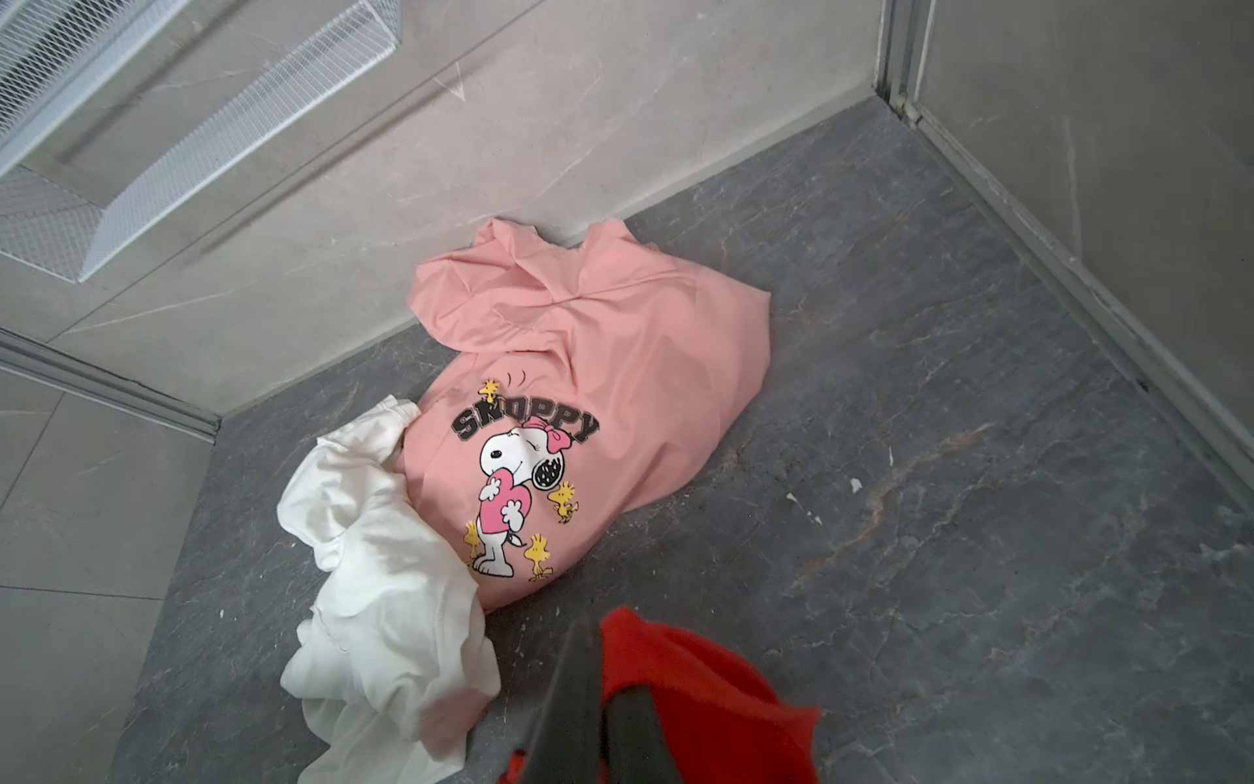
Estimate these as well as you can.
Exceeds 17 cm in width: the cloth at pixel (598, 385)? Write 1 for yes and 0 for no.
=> 1
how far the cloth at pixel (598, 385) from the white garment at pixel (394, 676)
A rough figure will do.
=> 0.27 m
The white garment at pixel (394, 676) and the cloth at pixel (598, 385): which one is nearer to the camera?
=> The white garment
